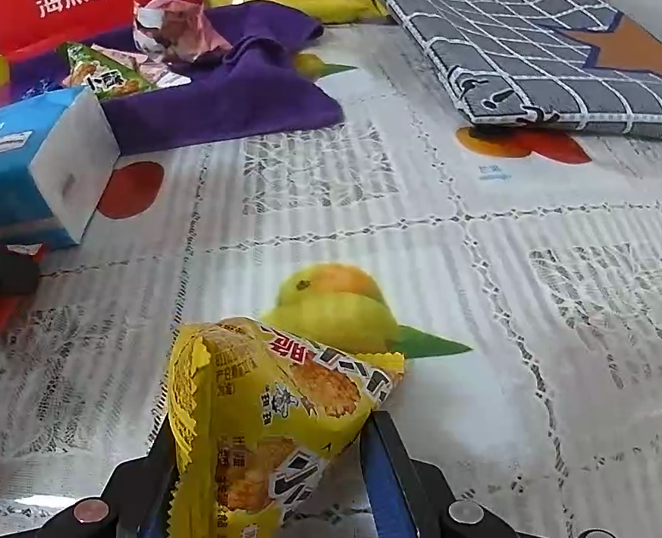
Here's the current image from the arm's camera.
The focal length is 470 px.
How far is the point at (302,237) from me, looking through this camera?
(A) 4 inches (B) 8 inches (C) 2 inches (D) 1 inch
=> B
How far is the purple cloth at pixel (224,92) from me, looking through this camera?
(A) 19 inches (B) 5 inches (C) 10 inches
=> C
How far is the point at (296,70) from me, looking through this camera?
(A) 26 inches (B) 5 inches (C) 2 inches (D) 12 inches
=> D
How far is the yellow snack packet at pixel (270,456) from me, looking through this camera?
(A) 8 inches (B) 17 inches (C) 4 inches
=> C
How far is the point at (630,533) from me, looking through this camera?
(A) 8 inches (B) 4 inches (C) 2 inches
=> B
